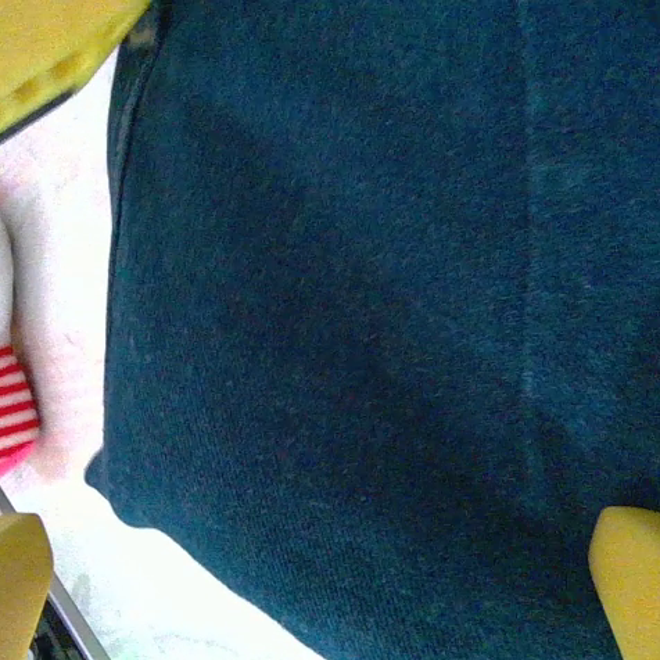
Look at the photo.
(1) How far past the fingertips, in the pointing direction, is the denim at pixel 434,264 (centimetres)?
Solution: Still 4.3 centimetres.
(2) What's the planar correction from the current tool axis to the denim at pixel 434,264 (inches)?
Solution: Move 1.0 inches right and 1.4 inches up.
